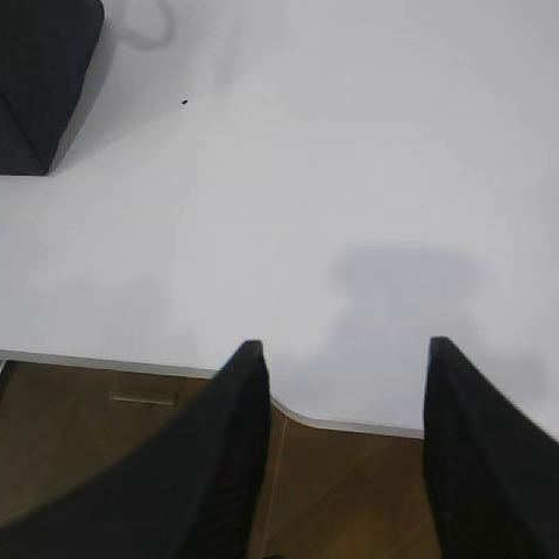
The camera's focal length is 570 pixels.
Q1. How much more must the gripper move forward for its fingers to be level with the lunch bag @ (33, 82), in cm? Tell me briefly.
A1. Roughly 35.3 cm ahead of the tips.

